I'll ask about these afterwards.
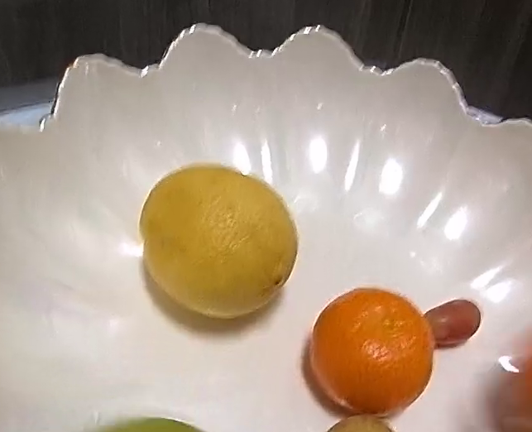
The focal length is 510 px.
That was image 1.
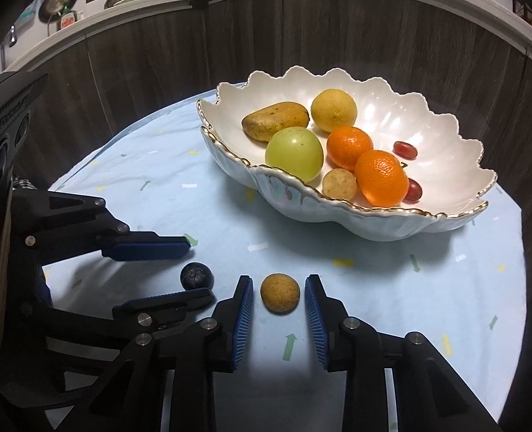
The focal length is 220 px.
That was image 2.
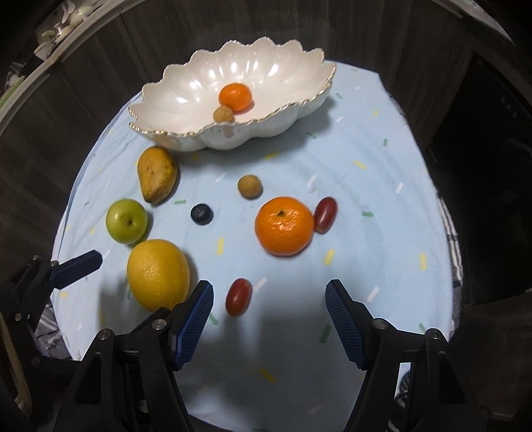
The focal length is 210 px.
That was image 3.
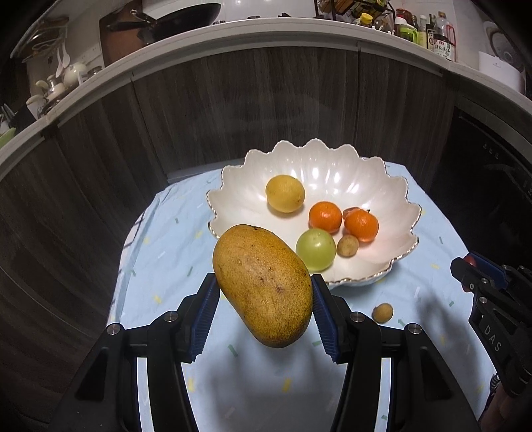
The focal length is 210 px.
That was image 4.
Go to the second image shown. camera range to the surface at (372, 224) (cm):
10
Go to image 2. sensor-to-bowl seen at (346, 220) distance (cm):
11
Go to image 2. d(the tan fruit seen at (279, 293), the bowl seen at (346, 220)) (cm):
5
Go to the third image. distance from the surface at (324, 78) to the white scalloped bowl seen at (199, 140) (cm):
17
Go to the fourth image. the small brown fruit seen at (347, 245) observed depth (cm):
23
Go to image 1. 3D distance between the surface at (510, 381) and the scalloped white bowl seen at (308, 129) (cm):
15
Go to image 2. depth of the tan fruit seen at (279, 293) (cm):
11
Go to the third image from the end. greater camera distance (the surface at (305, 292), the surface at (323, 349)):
surface at (305, 292)
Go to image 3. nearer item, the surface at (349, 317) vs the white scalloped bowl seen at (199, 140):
surface at (349, 317)
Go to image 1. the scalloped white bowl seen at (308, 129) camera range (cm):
25
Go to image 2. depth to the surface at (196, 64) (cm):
68
